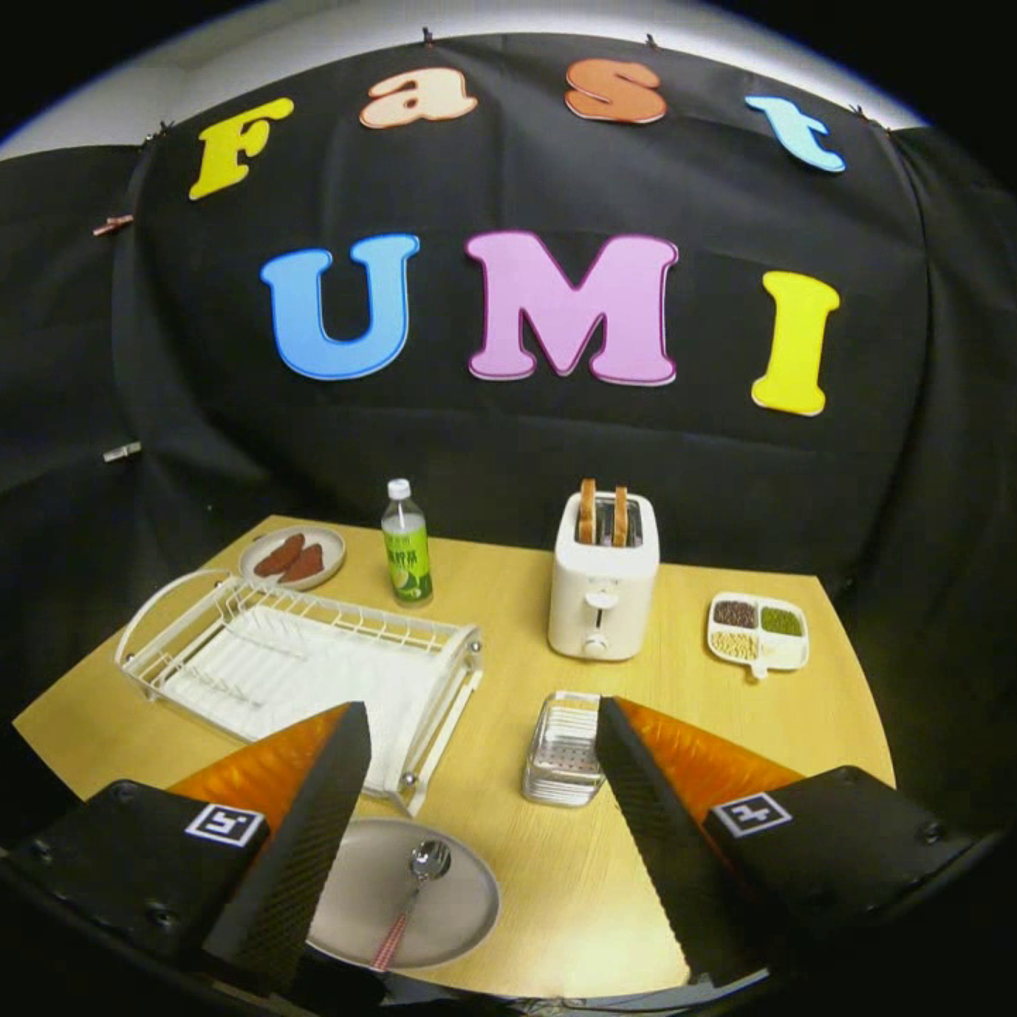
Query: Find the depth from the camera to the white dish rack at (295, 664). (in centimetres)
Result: Roughly 53.4 cm.
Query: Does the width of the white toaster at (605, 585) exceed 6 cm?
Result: Yes.
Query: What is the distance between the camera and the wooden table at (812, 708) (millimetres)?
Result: Roughly 412 mm.
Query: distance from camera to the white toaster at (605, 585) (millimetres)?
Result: Roughly 484 mm.
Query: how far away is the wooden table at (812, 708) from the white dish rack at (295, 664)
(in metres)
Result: Roughly 0.650 m.
